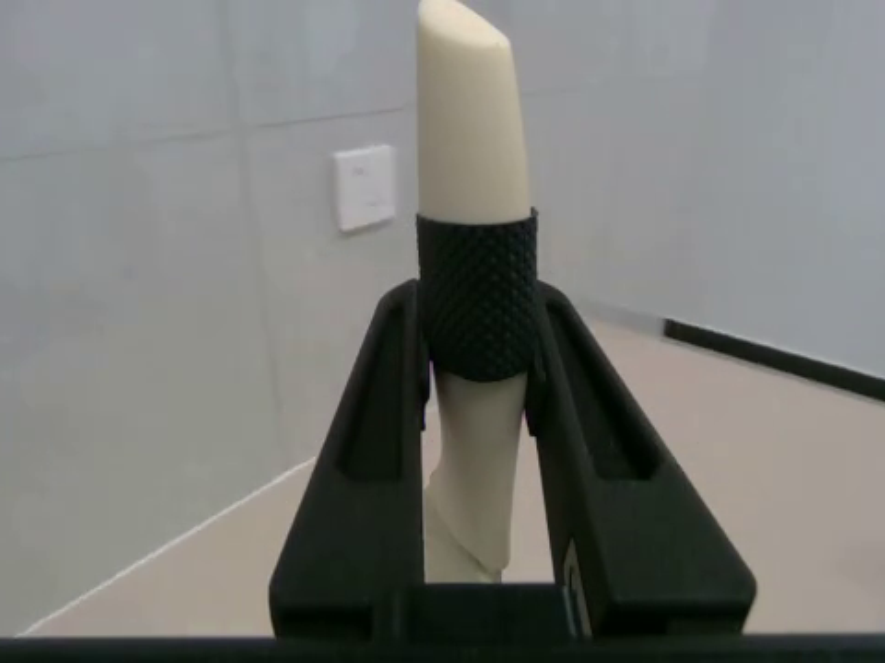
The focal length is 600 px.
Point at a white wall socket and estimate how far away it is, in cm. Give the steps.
Pixel: (365, 166)
Edge pixels: (362, 148), (367, 226)
Size in pixels = √((367 - 362)² + (226 - 148)²) = 78 px
Physical size ≈ 8.2 cm
Distance from the camera = focal length · physical size / size in pixels = 600 · 8.2 / 78 = 63.1 cm
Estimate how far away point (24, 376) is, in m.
0.457
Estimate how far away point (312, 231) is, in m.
0.618
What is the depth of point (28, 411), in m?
0.467
